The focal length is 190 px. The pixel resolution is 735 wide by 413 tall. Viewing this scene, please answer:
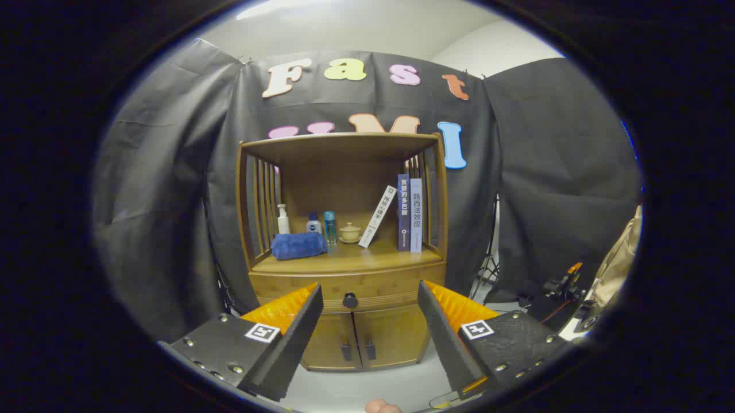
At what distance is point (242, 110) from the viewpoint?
0.65m

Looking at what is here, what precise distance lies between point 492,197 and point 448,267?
565 mm

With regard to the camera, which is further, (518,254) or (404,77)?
(518,254)

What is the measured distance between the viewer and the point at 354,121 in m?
0.81

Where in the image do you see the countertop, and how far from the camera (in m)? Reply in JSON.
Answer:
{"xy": [367, 258], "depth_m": 0.545}

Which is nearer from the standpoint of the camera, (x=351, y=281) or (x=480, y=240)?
(x=351, y=281)

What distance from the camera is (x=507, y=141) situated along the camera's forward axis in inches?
36.84

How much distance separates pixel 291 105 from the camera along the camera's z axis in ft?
2.43

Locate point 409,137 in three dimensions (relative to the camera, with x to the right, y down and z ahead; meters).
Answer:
(0.103, -0.245, 0.480)

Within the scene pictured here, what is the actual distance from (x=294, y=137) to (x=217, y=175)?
54.5cm

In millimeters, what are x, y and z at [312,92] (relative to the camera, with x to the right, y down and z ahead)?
(-314, -741, 755)

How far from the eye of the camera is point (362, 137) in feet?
1.51

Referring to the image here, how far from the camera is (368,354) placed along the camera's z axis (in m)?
0.52

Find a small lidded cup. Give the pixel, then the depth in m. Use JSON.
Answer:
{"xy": [350, 233], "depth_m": 0.699}

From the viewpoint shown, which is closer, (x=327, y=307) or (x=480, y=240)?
(x=327, y=307)

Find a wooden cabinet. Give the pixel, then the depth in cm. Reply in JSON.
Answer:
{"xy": [344, 258], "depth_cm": 54.6}

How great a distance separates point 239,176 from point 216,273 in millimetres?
605

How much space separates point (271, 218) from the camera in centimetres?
62.6

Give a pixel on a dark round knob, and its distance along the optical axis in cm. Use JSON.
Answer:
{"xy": [350, 300], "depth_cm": 43.5}

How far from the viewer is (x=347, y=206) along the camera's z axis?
0.80 meters

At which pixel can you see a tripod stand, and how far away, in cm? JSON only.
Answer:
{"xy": [488, 263], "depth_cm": 126.1}

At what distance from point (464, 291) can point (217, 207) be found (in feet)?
5.28

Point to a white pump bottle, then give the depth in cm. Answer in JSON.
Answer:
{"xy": [282, 219], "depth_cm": 66.8}
